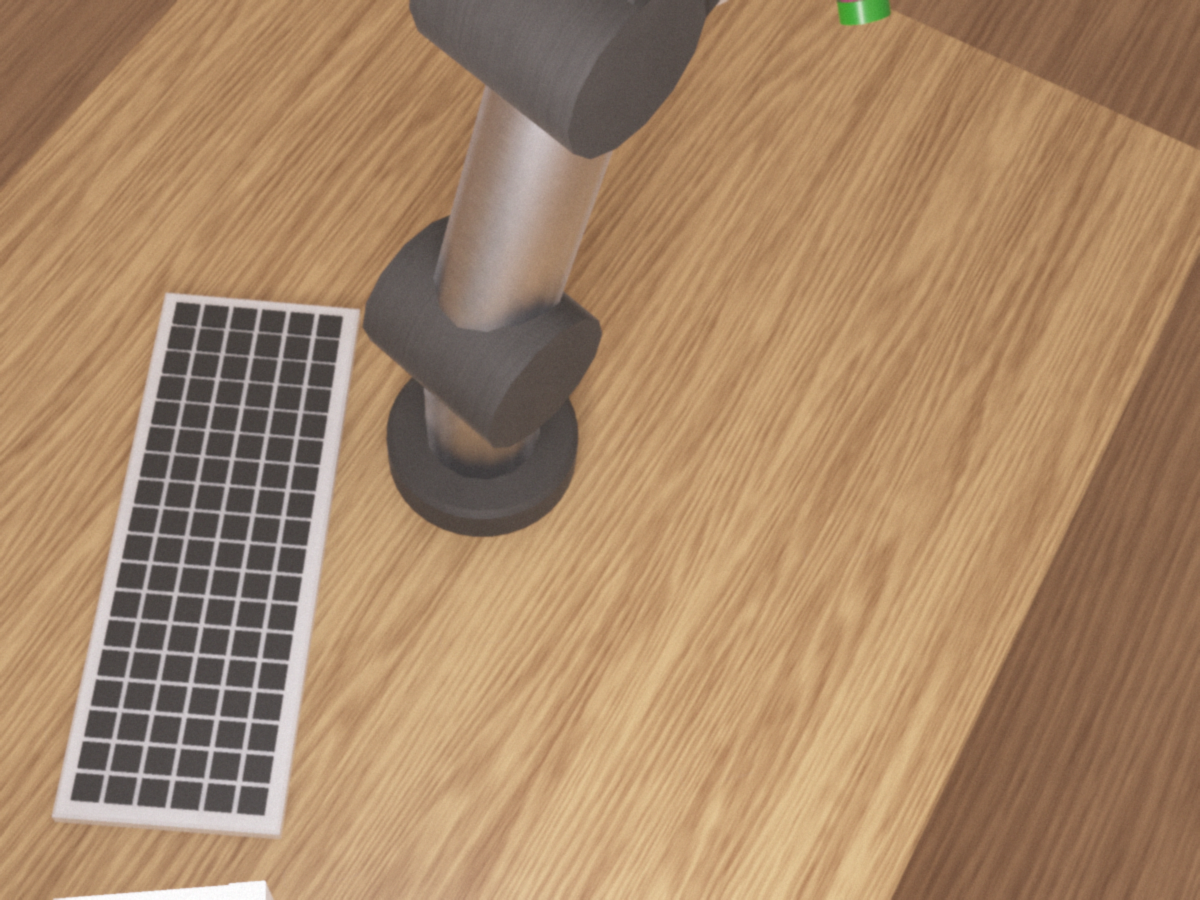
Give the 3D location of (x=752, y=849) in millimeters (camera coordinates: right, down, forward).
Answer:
(90, 235, 998)

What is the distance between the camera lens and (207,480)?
106.9 centimetres

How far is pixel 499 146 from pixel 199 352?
1.177 ft

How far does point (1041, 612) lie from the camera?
1891mm

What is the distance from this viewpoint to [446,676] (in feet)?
3.401

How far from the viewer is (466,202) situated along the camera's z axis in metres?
0.879

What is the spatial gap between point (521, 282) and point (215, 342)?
0.305m

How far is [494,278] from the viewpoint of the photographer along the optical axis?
2.940 ft

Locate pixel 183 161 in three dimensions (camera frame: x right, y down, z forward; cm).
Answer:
(-29.5, -20.5, 120.4)

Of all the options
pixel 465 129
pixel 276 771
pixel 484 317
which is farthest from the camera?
pixel 465 129

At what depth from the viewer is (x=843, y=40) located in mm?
1294

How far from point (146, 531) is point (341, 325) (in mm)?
189

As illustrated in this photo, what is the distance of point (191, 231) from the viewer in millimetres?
1176

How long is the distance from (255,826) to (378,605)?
0.157 m

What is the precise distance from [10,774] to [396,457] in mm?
294

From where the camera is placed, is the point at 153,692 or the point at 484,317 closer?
the point at 484,317

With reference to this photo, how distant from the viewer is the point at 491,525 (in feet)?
3.486

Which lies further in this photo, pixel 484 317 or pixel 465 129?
pixel 465 129

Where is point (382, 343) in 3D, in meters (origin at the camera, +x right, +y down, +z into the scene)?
(-0.124, -0.061, 0.965)

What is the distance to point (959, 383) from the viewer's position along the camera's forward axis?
45.56 inches

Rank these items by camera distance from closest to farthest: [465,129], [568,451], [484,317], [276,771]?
1. [484,317]
2. [276,771]
3. [568,451]
4. [465,129]

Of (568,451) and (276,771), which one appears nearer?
(276,771)

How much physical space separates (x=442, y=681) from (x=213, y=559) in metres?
0.161
